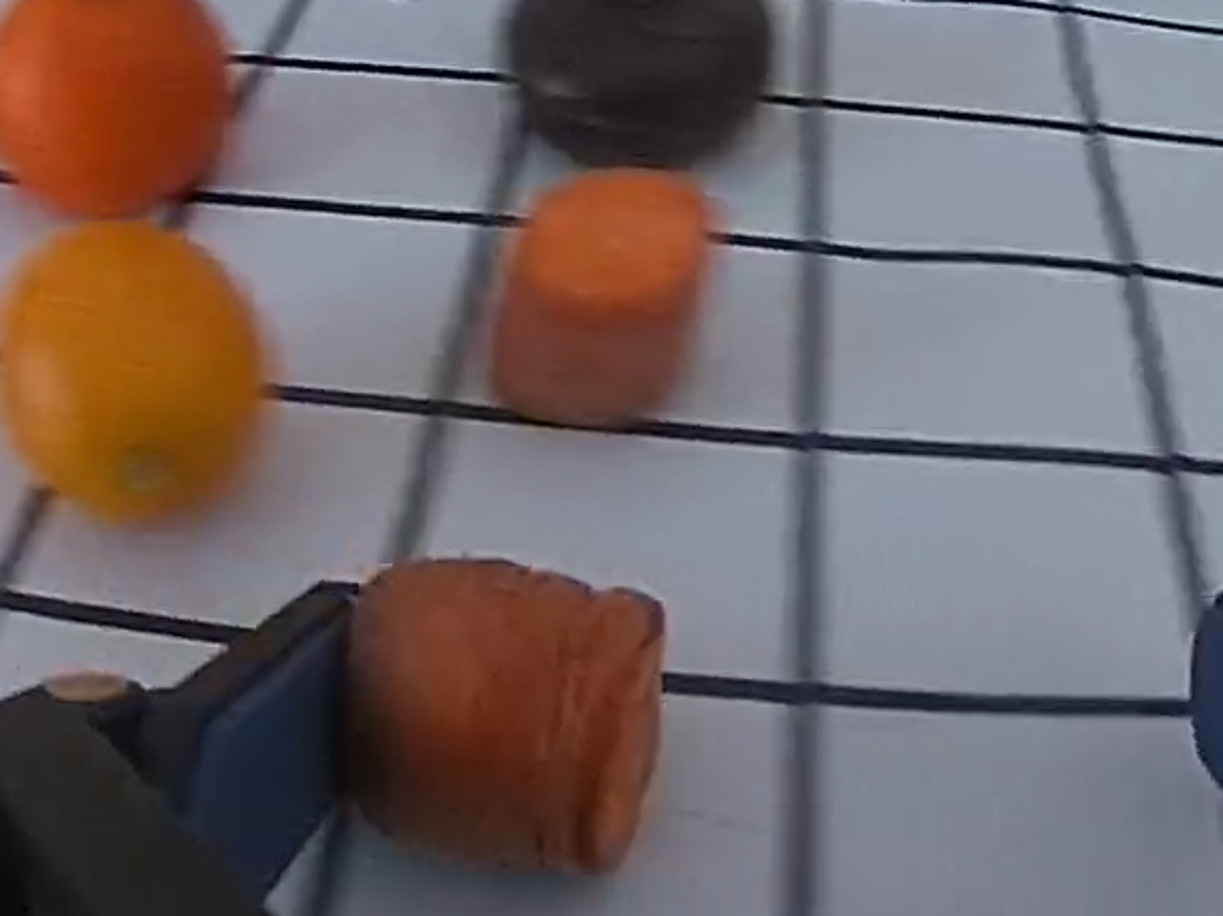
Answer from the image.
[request] If the yellow-orange citrus located at (129, 366) stays put and the upright carrot chunk located at (605, 323) is nudged sideways toward it, is the upright carrot chunk located at (605, 323) nudged left or right?
1: left 2: right
[reply] 1
[request] Suppose a caption reads 'the dark mangosteen located at (641, 60) appears on the right side of the yellow-orange citrus located at (129, 366)'. Is the caption in error?
1: yes 2: no
[reply] 2
[request] If the picture loses rows of pixels from its top, does the upright carrot chunk located at (605, 323) outlast the dark mangosteen located at (641, 60)?
1: no 2: yes
[reply] 2
